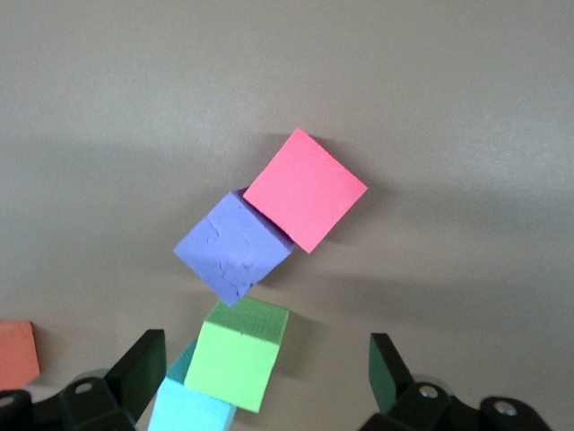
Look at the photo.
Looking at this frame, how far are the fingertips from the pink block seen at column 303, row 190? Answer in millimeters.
About 106 mm from the pink block seen at column 303, row 190.
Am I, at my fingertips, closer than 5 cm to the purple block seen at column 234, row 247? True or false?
false
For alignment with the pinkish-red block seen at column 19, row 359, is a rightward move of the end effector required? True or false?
false
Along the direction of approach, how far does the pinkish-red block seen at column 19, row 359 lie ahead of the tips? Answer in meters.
Approx. 0.161 m.
